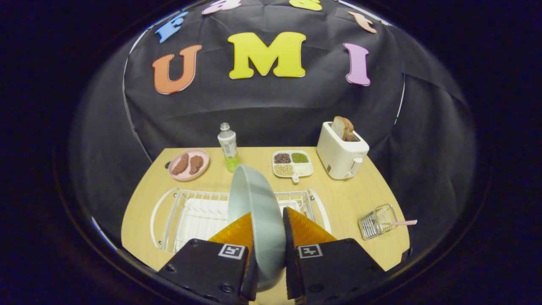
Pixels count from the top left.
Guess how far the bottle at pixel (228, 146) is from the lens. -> 18.5 inches
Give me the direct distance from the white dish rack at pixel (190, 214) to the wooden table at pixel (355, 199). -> 23.0 inches
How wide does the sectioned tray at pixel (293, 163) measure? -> 6.6 inches
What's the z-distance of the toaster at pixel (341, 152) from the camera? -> 17.1 inches
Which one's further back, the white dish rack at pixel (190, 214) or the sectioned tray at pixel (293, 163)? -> The sectioned tray
